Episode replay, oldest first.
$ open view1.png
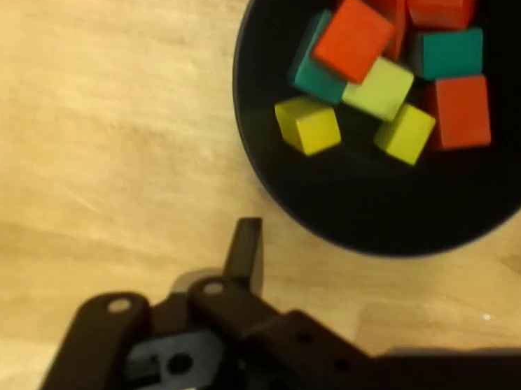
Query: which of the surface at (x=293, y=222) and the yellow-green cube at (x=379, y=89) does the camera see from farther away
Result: The surface at (x=293, y=222).
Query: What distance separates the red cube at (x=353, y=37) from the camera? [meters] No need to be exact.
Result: Approx. 0.25 meters.
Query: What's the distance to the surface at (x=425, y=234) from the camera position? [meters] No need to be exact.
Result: Approx. 0.27 meters.
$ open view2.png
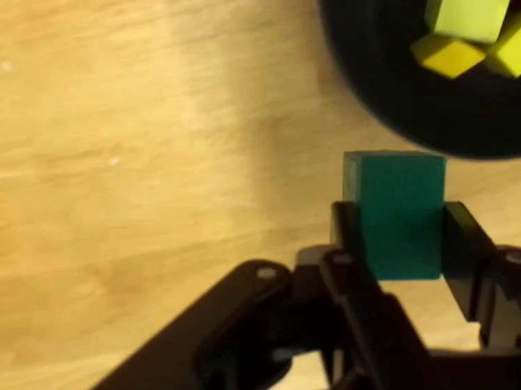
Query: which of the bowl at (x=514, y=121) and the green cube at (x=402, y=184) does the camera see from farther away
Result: The bowl.
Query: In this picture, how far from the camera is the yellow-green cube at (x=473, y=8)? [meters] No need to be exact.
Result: Approx. 0.24 meters.
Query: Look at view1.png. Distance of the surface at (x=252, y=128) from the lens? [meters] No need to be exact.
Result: Approx. 0.26 meters.
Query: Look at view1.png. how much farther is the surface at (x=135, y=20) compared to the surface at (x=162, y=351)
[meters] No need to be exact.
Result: Approx. 0.19 meters.
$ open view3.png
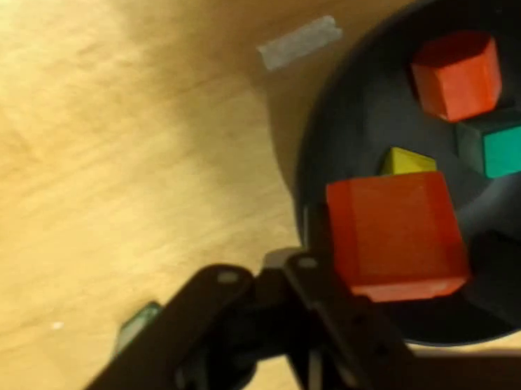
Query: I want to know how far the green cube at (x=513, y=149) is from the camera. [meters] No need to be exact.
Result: Approx. 0.23 meters.
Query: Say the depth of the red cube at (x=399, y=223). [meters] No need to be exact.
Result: Approx. 0.15 meters.
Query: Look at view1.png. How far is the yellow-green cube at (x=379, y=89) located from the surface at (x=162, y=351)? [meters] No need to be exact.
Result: Approx. 0.20 meters.
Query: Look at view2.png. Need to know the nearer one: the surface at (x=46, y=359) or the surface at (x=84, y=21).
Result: The surface at (x=84, y=21).
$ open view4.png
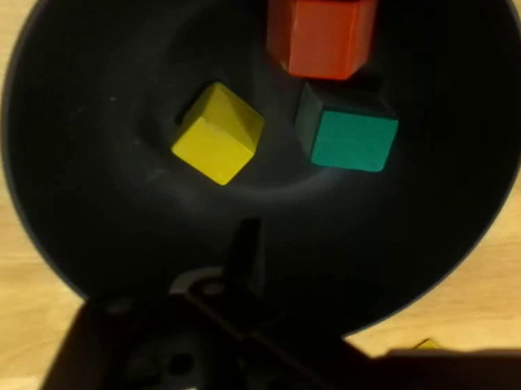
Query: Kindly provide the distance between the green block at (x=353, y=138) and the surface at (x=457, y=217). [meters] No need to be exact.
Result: Approx. 0.05 meters.
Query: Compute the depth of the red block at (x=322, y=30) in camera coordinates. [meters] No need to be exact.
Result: Approx. 0.17 meters.
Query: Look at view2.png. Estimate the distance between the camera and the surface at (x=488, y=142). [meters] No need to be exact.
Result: Approx. 0.25 meters.
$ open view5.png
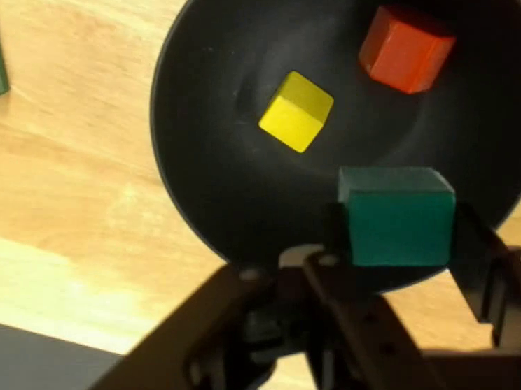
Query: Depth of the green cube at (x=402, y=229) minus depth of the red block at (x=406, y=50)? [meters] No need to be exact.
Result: Approx. -0.07 meters.
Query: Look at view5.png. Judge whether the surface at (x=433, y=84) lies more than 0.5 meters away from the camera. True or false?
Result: False.
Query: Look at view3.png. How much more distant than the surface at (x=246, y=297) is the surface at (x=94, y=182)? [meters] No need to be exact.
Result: Approx. 0.16 meters.
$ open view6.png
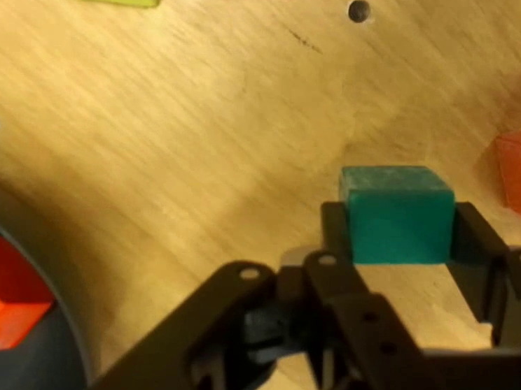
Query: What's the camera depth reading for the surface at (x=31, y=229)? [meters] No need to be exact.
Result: Approx. 0.20 meters.
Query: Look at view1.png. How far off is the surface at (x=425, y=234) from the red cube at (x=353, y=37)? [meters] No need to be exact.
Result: Approx. 0.11 meters.
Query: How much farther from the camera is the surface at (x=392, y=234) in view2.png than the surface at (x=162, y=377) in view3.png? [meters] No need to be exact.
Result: 0.07 meters.
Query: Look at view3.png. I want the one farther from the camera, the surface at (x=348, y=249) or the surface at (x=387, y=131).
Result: The surface at (x=387, y=131).
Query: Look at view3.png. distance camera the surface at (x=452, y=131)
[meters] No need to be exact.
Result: Approx. 0.27 meters.
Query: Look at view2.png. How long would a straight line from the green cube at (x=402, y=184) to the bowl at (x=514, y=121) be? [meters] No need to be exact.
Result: Approx. 0.14 meters.
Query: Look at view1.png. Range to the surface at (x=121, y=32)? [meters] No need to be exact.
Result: Approx. 0.30 meters.
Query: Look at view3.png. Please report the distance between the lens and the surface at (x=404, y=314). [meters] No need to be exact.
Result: Approx. 0.25 meters.
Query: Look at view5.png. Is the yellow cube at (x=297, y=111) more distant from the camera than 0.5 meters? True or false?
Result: False.
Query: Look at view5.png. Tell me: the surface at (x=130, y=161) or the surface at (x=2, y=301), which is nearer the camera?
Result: The surface at (x=130, y=161).
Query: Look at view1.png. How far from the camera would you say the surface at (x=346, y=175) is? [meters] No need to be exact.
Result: Approx. 0.31 meters.
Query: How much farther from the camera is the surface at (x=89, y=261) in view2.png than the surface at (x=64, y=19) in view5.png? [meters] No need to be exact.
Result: 0.09 meters.
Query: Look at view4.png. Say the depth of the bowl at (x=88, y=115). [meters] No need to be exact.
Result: Approx. 0.19 meters.
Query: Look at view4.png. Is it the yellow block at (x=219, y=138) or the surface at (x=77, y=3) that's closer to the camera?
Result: The surface at (x=77, y=3).
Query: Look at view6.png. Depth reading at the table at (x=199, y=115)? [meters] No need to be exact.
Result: Approx. 0.22 meters.
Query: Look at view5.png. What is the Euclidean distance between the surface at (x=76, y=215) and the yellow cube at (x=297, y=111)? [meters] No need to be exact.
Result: Approx. 0.16 meters.
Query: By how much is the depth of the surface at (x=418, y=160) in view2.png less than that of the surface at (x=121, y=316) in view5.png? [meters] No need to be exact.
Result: 0.20 meters.
